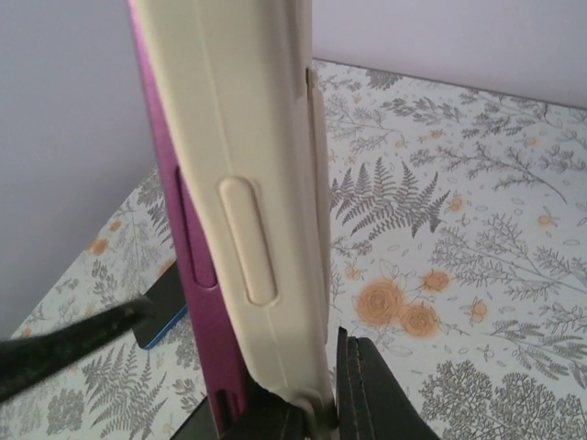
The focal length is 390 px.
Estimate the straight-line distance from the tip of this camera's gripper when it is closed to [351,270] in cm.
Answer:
30.7

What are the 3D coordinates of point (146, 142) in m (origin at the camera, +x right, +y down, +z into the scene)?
(-0.257, -0.136, 0.710)

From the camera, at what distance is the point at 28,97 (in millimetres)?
579

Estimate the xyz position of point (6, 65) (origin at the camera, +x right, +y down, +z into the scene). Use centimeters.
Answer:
(-38.1, -20.6, 55.1)

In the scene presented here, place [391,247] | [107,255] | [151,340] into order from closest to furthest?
[391,247]
[151,340]
[107,255]

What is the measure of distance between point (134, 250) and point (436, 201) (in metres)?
0.427

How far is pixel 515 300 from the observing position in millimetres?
309

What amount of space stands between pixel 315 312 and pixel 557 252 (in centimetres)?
33.6

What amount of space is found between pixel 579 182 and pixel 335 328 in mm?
256

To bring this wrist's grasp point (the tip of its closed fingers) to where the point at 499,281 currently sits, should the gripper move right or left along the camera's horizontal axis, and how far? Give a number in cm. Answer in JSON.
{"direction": "right", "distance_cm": 16.7}

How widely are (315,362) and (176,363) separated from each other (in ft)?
1.426

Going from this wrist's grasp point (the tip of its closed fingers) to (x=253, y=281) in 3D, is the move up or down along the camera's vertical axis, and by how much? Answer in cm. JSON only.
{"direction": "up", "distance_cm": 2.7}

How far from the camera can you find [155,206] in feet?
2.009

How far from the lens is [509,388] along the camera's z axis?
282 mm

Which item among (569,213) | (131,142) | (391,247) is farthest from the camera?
(131,142)

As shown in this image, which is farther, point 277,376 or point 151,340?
point 151,340

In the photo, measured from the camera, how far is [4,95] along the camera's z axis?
0.562 meters

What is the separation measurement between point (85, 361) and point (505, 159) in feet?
1.812

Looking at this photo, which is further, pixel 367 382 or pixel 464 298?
pixel 464 298

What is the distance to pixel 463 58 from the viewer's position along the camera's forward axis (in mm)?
418

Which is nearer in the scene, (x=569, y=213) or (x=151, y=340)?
(x=569, y=213)

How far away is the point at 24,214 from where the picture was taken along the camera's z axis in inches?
24.91

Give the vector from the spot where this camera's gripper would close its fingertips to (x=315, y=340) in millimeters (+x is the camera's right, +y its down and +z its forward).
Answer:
(-5, -17, -38)

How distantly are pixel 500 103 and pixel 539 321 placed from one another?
237 mm

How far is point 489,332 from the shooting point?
307 millimetres

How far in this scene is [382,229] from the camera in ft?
1.322

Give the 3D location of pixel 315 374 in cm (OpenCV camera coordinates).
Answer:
(0.4, 2.4, 6.0)
